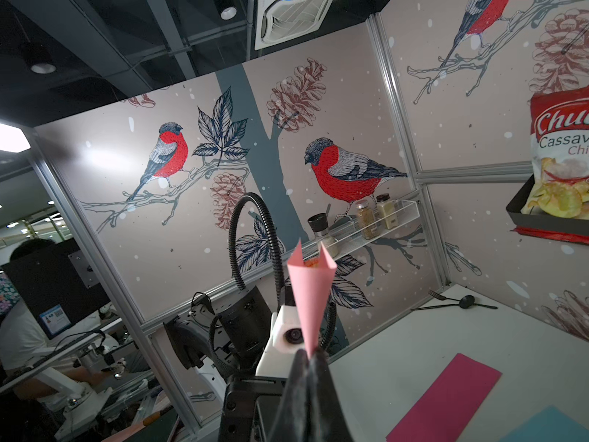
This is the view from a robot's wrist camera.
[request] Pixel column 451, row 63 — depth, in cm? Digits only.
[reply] 64.7
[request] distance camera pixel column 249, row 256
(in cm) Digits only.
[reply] 82.9
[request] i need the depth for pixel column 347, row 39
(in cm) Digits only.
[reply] 80.5
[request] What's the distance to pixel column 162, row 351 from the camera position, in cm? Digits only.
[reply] 78.2
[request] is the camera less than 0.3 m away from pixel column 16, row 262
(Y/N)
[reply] N
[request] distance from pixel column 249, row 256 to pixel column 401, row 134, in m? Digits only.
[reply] 0.668
